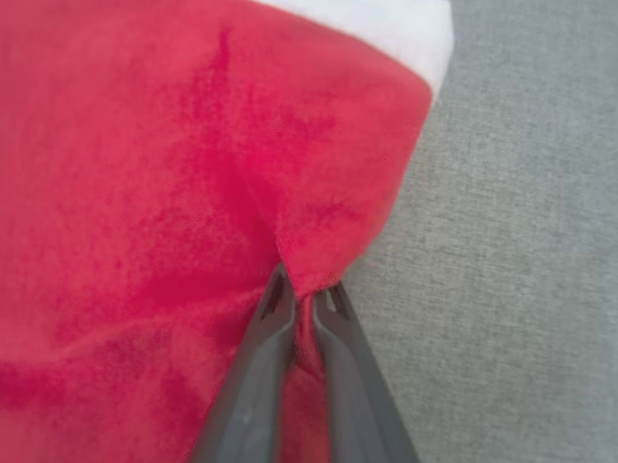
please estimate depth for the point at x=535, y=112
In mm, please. 116
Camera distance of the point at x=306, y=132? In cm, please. 10.7
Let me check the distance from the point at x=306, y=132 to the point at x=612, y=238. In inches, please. 4.3
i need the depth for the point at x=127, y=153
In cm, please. 11.3
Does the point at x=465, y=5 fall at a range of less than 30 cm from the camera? Yep
